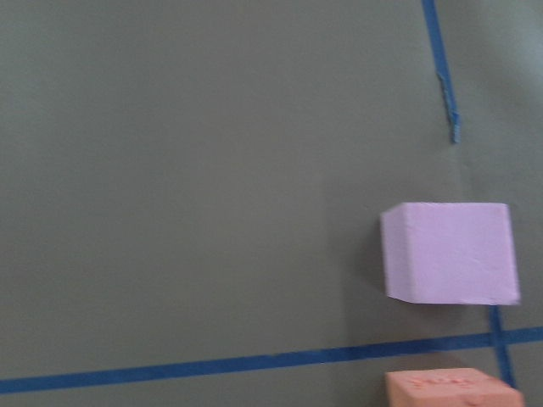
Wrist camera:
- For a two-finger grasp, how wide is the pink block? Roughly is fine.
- 8 cm
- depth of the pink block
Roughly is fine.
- 25 cm
